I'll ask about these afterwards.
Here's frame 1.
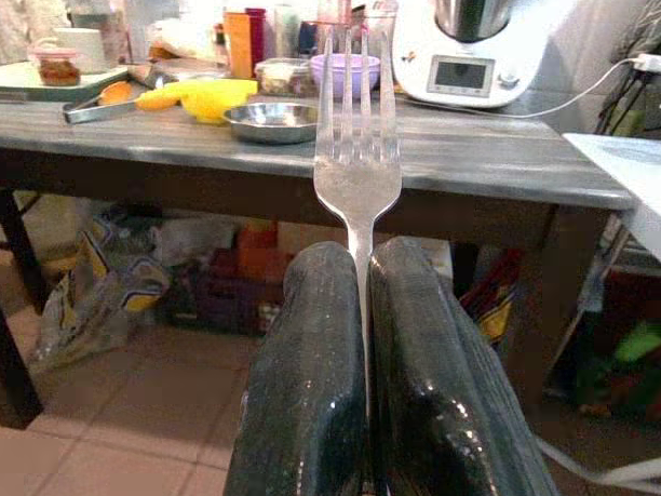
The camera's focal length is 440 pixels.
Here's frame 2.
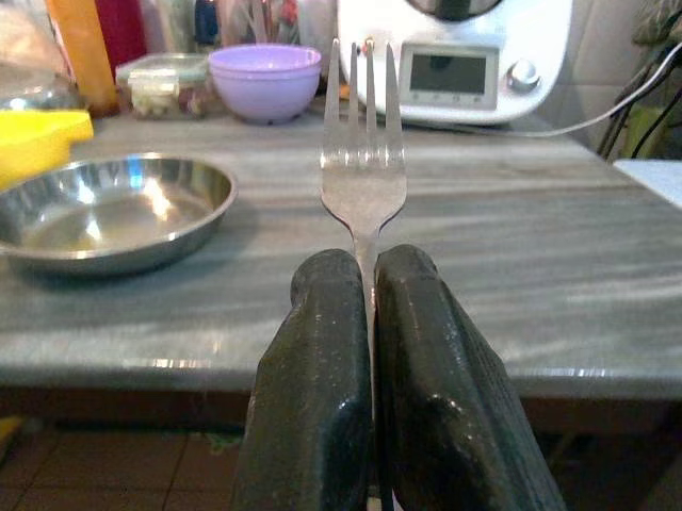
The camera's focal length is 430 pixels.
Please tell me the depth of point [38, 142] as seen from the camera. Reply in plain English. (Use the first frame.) About 58.2 cm from the camera.
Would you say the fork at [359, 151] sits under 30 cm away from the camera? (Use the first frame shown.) Yes.
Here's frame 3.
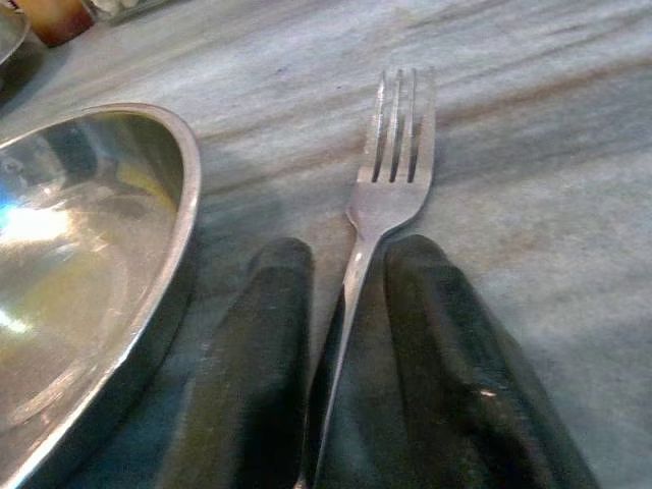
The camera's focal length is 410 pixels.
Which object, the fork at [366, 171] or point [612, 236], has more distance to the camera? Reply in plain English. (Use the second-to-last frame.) Point [612, 236] is more distant.
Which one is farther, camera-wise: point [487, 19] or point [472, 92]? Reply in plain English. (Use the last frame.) Point [487, 19], I'd say.
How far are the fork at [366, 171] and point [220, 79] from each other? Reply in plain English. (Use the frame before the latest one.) It comes to 44.9 cm.
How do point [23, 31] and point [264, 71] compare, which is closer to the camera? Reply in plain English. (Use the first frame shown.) The closer one is point [264, 71].
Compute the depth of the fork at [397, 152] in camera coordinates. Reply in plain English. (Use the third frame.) It's roughly 12.7 cm from the lens.
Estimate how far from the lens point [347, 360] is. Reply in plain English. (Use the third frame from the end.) Roughly 6.1 cm from the viewpoint.
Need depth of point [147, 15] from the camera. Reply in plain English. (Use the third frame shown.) The camera is 31.8 cm from point [147, 15].
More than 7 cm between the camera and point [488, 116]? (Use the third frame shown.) Yes.
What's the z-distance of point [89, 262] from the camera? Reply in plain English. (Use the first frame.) 111.4 cm or so.
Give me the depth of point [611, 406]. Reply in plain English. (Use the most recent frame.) It's 6.9 cm away.
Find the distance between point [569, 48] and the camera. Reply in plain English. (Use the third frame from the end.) Roughly 101.2 cm from the viewpoint.
